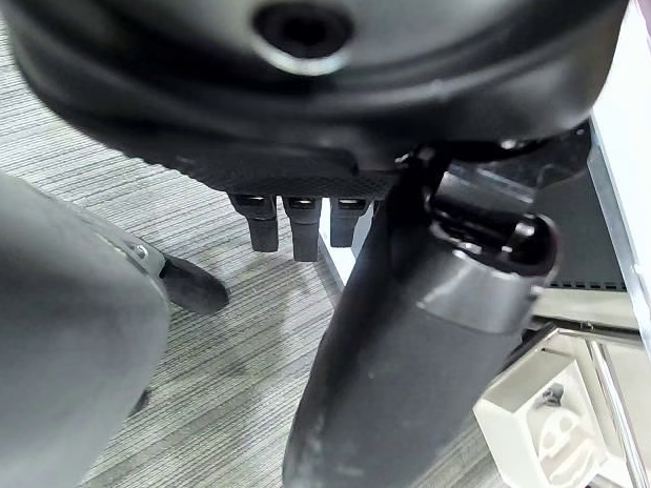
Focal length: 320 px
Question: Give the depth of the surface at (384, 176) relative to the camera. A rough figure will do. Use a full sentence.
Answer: Seen from the camera, the surface at (384, 176) lies at a depth of 0.07 m.

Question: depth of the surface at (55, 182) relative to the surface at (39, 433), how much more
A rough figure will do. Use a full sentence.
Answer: With the surface at (39, 433) set to zero depth, the surface at (55, 182) sits at 0.41 m.

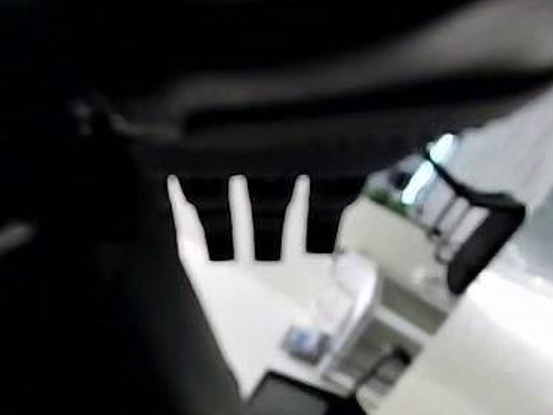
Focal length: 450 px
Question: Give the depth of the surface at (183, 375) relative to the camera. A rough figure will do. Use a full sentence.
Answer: Seen from the camera, the surface at (183, 375) lies at a depth of 0.07 m.

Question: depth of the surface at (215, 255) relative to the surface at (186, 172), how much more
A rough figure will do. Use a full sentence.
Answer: With the surface at (186, 172) set to zero depth, the surface at (215, 255) sits at 0.07 m.

